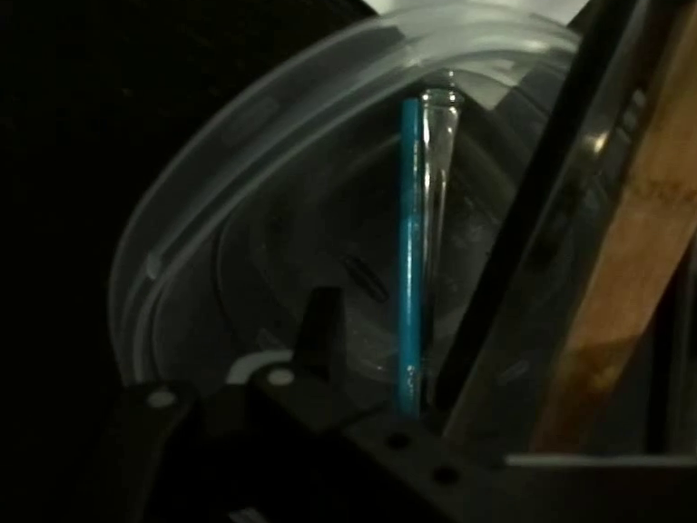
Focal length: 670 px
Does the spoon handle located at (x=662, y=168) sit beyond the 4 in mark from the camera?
Yes.

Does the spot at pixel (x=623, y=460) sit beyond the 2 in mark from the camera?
Yes.

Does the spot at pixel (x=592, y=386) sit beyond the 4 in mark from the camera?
Yes.

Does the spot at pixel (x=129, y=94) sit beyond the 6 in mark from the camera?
Yes.

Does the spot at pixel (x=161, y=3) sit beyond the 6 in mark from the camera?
Yes.

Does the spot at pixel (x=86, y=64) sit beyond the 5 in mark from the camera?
Yes.

